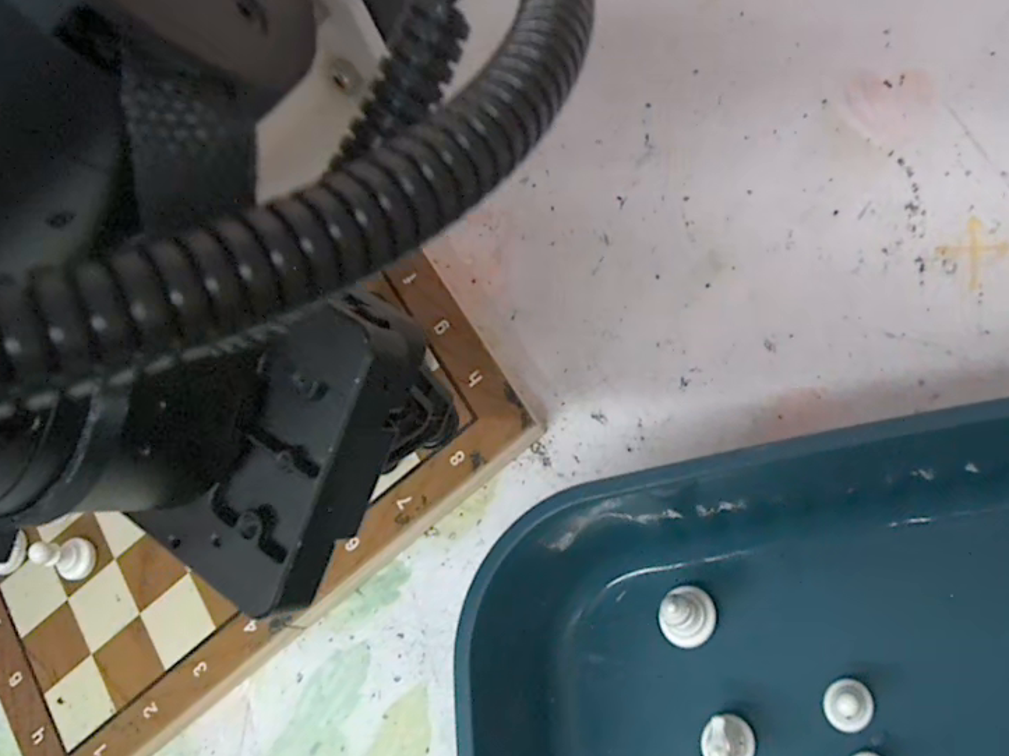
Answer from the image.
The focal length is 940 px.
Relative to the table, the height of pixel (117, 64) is 10.4 in.
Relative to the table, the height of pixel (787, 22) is 0.0 in.
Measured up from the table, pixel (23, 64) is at 10.6 in.
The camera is 13.3 in above the table.
